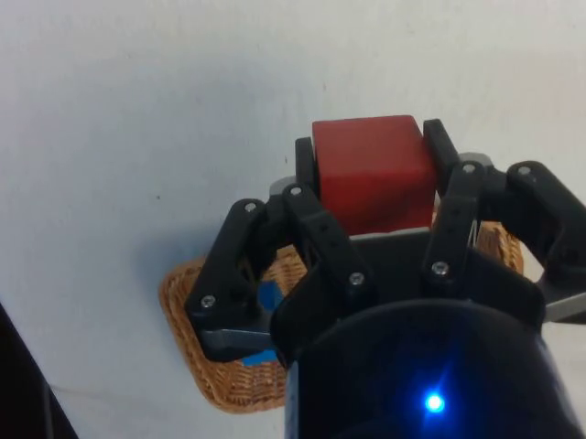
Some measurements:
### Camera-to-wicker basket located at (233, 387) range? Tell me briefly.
That's 55.2 centimetres.

